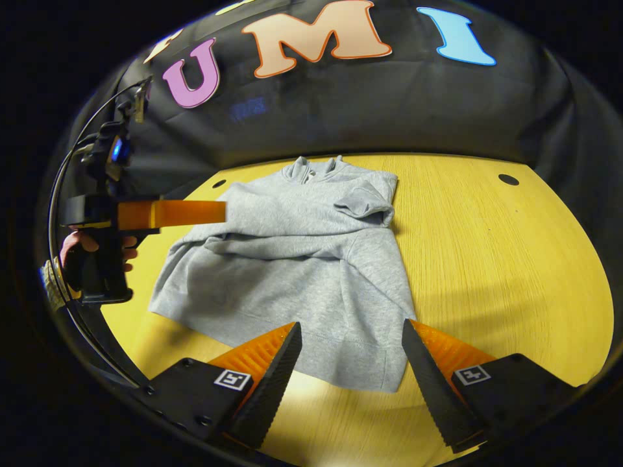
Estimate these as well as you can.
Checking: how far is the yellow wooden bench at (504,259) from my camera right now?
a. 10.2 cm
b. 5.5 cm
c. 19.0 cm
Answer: c. 19.0 cm
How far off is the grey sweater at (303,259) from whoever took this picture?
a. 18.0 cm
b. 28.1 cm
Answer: b. 28.1 cm
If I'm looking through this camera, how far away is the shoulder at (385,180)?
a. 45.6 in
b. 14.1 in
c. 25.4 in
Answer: b. 14.1 in
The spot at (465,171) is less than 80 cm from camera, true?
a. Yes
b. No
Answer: a. Yes
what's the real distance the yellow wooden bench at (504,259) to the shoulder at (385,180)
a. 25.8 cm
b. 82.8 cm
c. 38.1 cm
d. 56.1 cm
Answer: a. 25.8 cm
